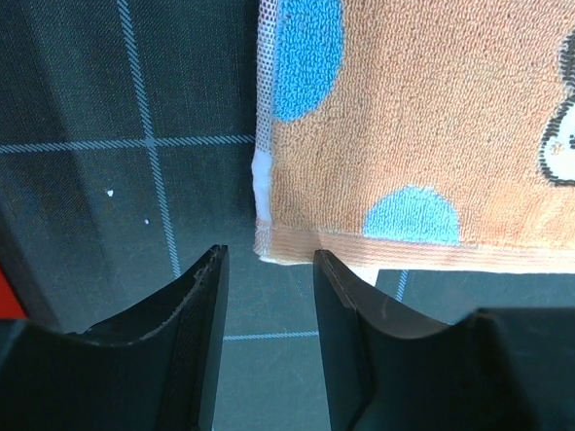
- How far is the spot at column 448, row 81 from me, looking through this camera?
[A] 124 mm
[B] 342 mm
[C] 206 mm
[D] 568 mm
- [A]
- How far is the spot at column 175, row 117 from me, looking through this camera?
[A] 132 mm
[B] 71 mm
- [A]
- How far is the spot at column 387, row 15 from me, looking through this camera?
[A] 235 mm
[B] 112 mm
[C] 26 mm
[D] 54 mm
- [B]
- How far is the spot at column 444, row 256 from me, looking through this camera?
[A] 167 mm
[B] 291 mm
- [A]
